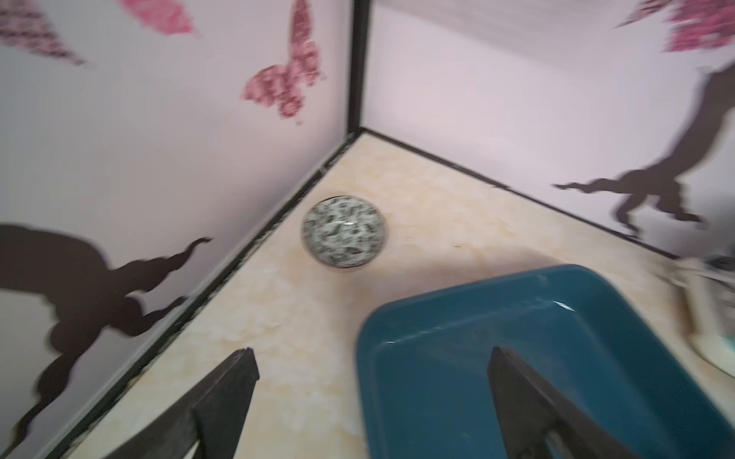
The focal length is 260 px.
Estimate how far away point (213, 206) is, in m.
0.355
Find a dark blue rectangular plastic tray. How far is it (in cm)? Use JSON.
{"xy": [552, 313], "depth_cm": 36.0}
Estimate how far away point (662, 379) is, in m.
0.293
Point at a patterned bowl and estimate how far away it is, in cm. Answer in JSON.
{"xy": [343, 225], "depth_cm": 39.5}
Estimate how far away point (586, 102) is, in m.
0.431
